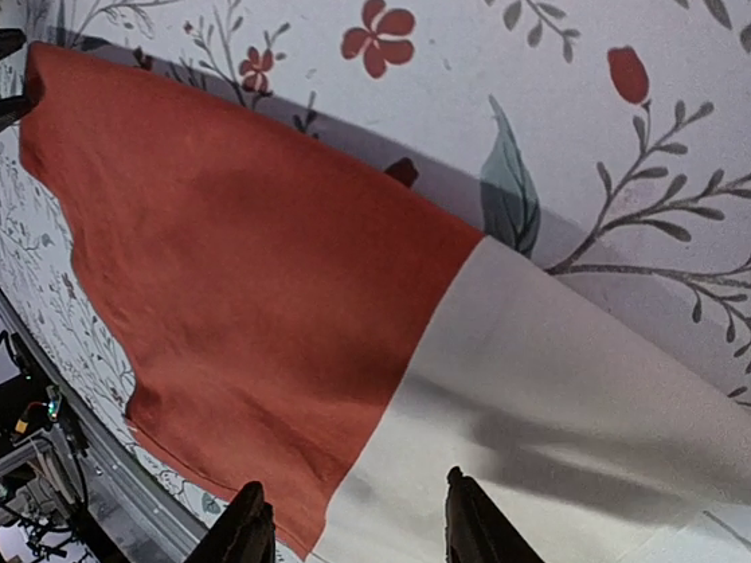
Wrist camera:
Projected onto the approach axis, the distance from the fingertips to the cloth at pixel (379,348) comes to 2 cm.
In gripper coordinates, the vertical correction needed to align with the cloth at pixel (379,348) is 3 cm up.
